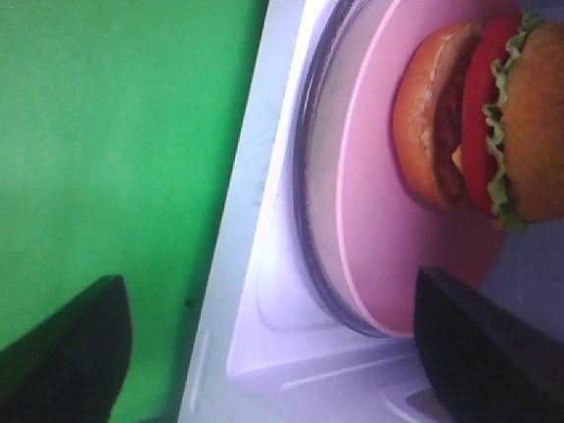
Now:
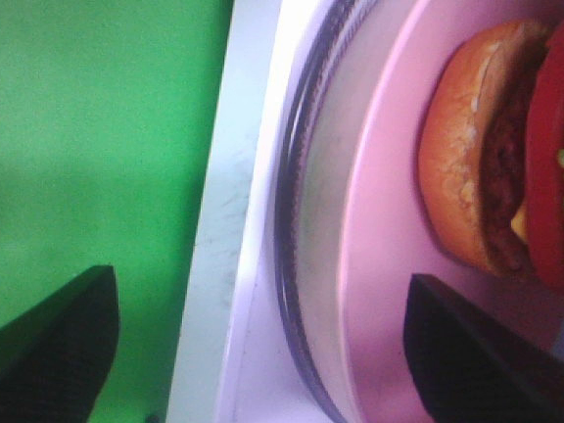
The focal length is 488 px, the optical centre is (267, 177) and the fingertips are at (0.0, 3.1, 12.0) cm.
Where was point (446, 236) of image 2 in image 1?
[409, 173]
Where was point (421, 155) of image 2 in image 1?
[395, 112]
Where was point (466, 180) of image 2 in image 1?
[424, 129]
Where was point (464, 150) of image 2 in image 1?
[423, 106]
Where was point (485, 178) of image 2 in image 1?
[437, 127]
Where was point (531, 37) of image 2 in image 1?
[475, 33]
